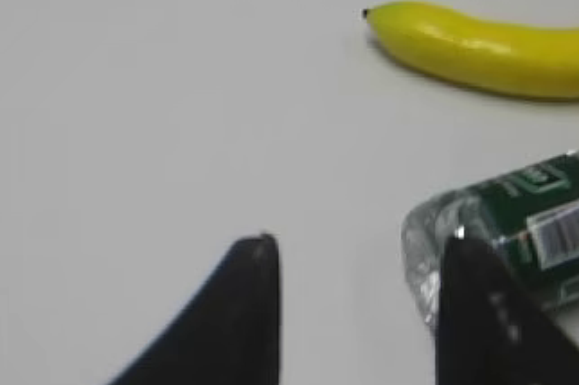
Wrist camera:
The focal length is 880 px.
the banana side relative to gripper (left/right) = Right.
